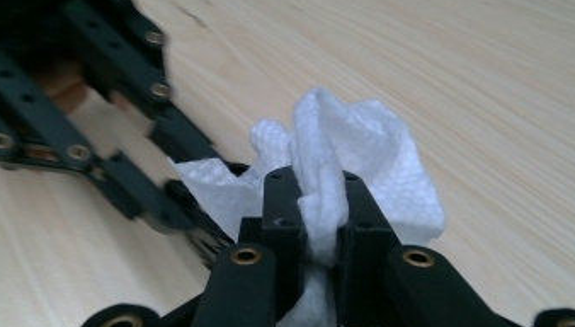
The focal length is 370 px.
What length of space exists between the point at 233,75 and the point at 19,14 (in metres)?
0.153

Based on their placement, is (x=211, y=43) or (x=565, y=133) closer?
(x=565, y=133)

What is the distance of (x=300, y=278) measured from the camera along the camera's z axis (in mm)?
79

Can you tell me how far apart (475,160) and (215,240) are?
0.561ft

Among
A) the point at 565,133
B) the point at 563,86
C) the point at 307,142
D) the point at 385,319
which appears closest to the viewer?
the point at 385,319

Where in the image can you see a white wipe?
(339,152)

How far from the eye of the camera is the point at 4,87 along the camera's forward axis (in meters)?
0.118

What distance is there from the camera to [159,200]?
0.128 m

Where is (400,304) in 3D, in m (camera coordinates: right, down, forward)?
(0.019, 0.023, 0.062)

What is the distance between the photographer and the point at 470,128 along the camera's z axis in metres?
0.240

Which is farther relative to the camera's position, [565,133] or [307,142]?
[565,133]

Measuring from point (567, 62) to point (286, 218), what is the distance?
316mm

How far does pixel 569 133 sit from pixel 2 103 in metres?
0.300

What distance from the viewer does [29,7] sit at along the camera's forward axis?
125 millimetres

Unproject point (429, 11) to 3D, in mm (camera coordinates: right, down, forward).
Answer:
(127, -136, 338)

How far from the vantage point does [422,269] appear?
0.066m

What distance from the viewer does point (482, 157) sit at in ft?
0.735

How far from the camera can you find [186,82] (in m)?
0.260
